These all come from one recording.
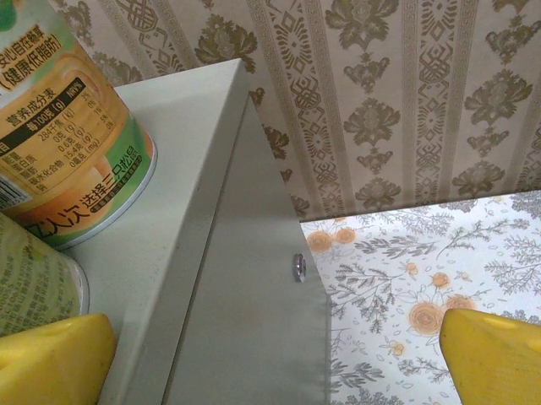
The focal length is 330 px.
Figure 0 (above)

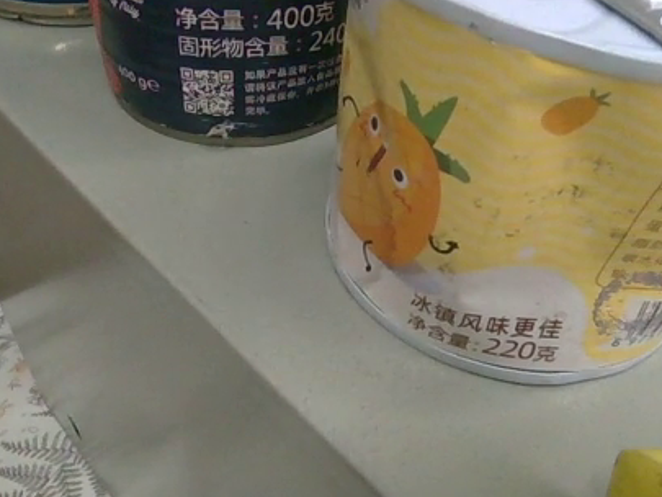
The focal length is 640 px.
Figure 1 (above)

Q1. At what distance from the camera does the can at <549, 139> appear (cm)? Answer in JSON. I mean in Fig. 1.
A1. {"estimate_cm": 8.3}

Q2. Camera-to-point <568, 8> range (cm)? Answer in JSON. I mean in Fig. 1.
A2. {"estimate_cm": 8.3}

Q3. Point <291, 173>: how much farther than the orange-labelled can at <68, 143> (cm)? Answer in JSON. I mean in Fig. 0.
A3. {"estimate_cm": 37.7}

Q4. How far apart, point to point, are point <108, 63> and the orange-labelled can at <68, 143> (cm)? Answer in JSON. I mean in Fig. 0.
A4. {"estimate_cm": 31.6}

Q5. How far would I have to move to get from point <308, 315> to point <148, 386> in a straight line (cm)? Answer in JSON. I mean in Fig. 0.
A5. {"estimate_cm": 23.8}

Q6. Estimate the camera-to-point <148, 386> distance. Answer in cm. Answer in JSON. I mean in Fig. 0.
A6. {"estimate_cm": 9.4}

